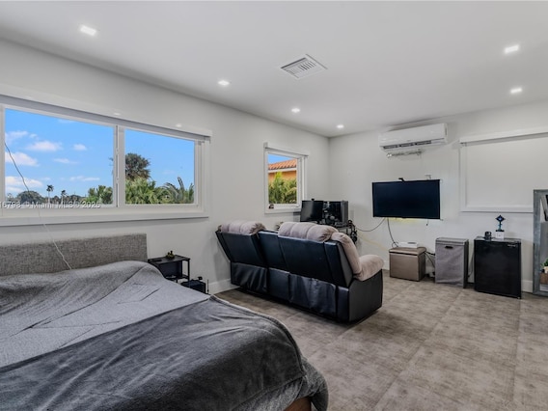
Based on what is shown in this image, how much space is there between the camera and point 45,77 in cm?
275

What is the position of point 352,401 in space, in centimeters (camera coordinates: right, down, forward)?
(50, 125, 180)

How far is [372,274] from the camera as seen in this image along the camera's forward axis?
2.98 metres

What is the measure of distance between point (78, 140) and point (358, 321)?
11.3 feet

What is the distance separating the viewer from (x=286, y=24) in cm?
225

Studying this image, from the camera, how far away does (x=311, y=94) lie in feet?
12.1

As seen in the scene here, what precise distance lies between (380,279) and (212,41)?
2.94m

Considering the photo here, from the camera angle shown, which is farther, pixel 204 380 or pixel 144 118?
pixel 144 118

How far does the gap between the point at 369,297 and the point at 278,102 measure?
2794mm

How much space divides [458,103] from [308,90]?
226 cm

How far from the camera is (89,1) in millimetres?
2047

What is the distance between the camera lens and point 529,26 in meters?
2.20

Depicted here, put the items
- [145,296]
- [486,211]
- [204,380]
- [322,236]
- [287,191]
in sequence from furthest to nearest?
[287,191] → [486,211] → [322,236] → [145,296] → [204,380]

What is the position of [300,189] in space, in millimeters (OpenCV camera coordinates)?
(536, -318, 5650)

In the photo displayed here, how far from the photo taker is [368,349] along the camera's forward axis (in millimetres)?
2408

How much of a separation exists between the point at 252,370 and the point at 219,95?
132 inches

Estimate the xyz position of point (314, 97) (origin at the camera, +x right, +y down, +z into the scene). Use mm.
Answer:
(542, -1440, 3804)

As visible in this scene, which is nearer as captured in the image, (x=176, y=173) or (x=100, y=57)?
(x=100, y=57)

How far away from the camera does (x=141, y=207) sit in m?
3.43

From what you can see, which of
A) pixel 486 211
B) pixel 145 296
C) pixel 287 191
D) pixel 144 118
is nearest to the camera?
pixel 145 296

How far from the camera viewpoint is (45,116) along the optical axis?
2819 millimetres

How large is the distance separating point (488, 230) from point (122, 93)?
530 centimetres

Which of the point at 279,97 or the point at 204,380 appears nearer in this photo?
the point at 204,380
